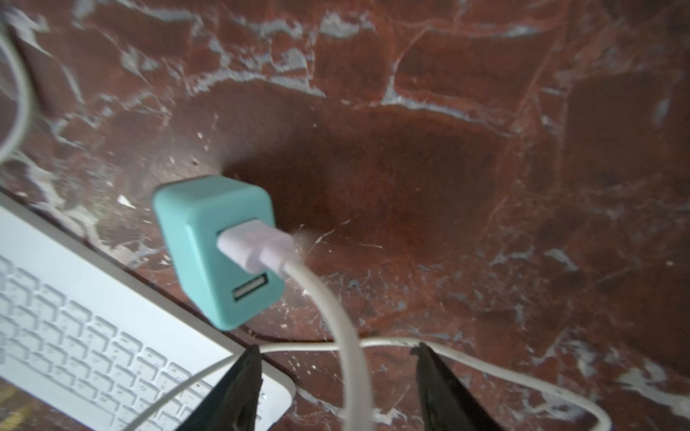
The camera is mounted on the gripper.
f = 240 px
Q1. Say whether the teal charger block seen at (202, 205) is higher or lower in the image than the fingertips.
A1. higher

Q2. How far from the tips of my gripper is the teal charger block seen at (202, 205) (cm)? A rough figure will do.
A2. 7

